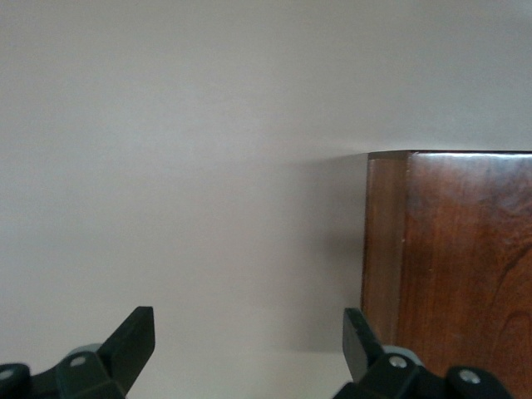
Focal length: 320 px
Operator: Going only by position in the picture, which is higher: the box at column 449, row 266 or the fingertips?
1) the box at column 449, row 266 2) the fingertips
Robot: 1)
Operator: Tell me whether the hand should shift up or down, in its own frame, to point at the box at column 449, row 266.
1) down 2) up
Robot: 1)
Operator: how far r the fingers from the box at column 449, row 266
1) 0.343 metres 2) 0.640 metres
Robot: 1)
